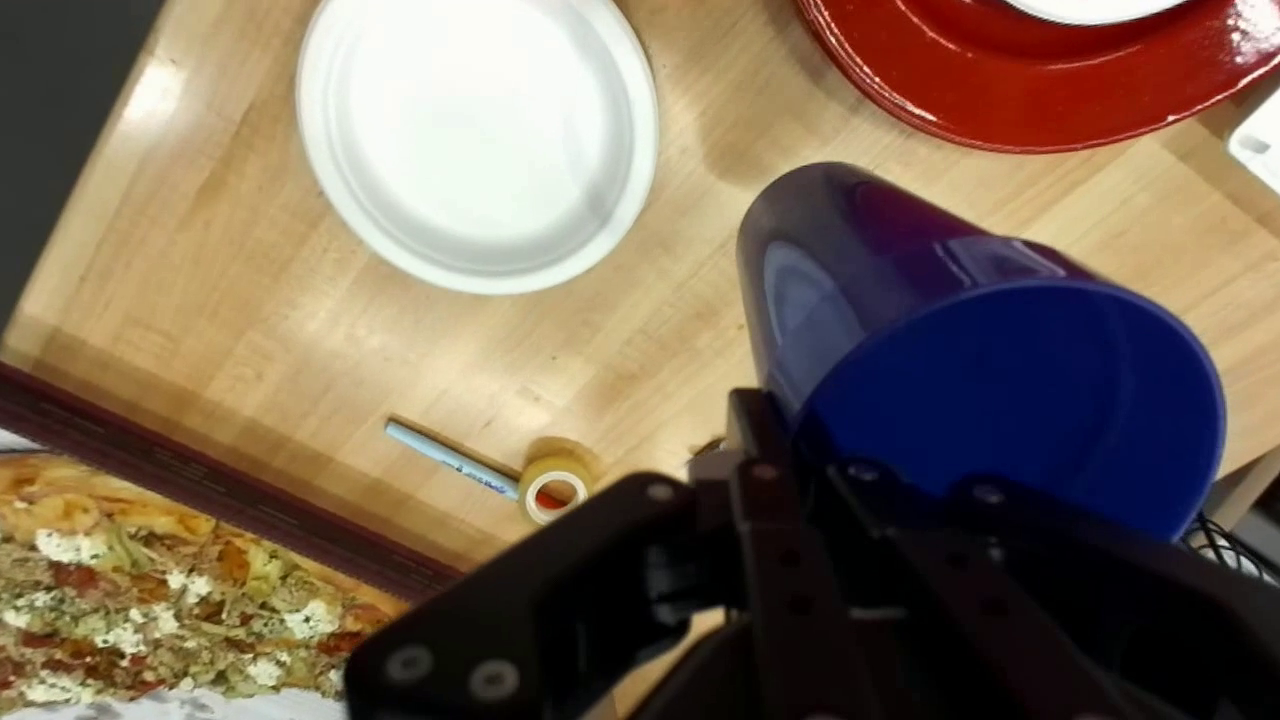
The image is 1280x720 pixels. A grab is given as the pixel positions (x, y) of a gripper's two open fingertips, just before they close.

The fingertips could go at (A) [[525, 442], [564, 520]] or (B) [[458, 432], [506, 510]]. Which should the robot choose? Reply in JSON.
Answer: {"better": "A", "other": "slips"}

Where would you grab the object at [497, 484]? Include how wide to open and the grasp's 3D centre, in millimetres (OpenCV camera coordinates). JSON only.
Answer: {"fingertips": [[482, 492], [491, 452]], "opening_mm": 33, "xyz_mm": [-93, 68, 442]}

